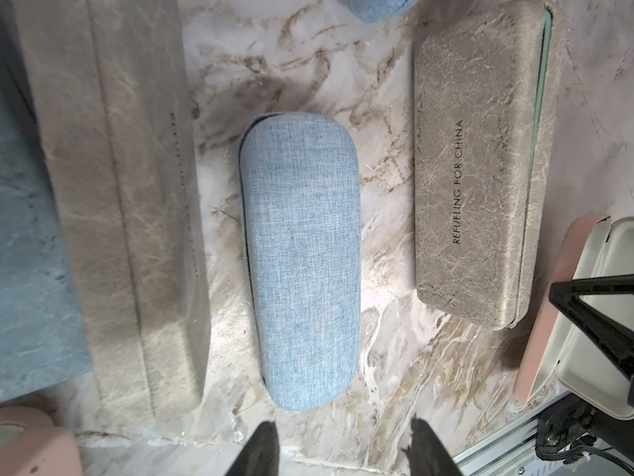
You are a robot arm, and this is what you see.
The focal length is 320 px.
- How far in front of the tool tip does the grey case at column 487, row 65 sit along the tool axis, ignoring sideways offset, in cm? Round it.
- Counting only the direction the gripper points, the grey case at column 487, row 65 is ahead of the jaw tips by 12 cm.
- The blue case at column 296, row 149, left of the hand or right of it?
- The blue case at column 296, row 149 lies to the gripper's left.
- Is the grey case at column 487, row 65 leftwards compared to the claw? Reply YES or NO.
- NO.
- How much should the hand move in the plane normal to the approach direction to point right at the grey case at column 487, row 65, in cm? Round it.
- In the tool frame, pointing the fingers straight at the grey case at column 487, row 65 calls for a shift of 7 cm to the right and 10 cm up.
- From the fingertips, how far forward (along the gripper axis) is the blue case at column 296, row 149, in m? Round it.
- Projected onto the approach axis, the distance from the fingertips to the blue case at column 296, row 149 comes to 0.09 m.
